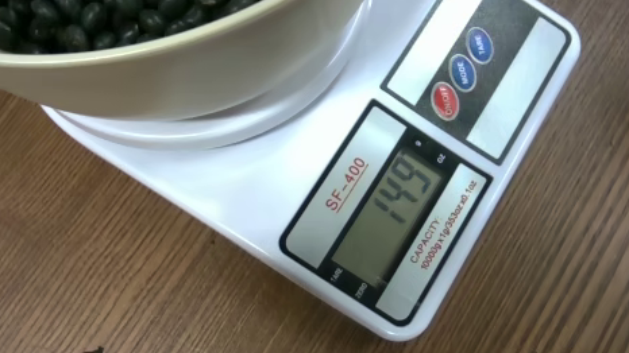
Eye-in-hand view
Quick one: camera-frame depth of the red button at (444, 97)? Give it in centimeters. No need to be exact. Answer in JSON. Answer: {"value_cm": 17}
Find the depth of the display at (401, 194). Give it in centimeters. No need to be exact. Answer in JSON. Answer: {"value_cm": 16}
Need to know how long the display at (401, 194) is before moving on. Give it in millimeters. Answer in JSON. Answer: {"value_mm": 50}
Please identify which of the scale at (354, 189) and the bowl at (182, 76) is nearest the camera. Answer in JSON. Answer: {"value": "bowl"}
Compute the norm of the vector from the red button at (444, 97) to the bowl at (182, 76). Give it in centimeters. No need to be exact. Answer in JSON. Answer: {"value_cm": 11}
